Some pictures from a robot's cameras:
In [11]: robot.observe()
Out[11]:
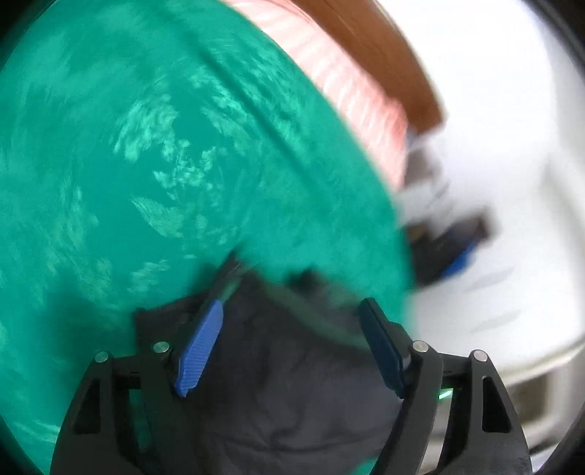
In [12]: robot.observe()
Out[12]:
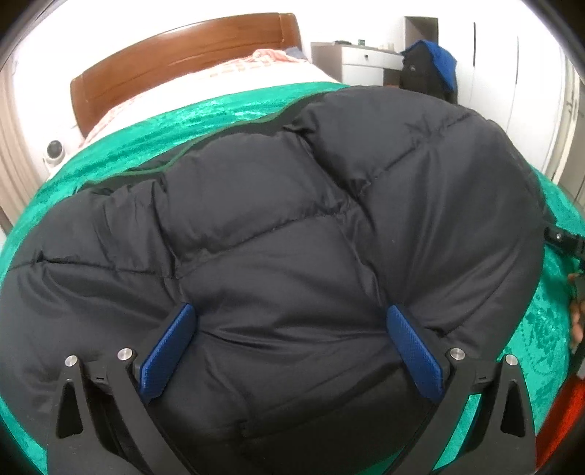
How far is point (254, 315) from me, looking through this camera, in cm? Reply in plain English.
The camera is 10.4 cm from point (254, 315).

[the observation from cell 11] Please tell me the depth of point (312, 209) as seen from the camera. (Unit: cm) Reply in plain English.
Depth: 49.7 cm.

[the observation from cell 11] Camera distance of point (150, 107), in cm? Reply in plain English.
24.2 cm, roughly.

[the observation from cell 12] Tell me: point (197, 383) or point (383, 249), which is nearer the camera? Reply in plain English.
Point (197, 383) is nearer.

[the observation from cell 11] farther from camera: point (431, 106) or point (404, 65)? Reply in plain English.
Farther: point (431, 106)

